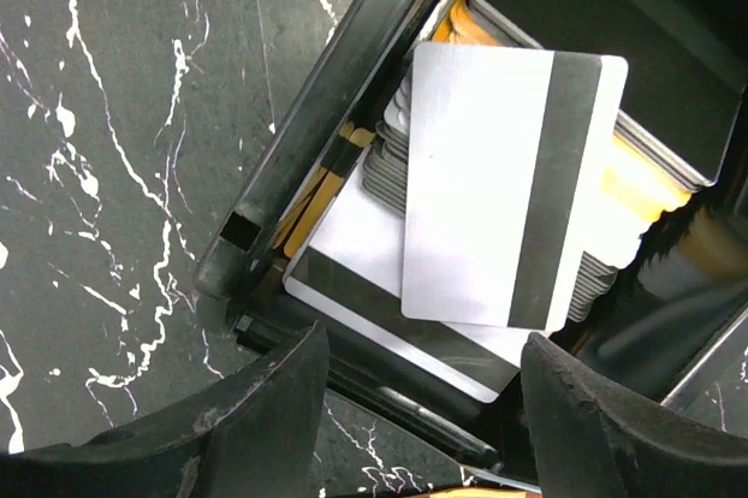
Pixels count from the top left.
need to line the fingers up with the white card at x=514, y=105, which way, left or right?
Answer:
right
What's the remaining forward stroke to the white card at x=514, y=105? Give it in cm.
Answer:
4.4 cm
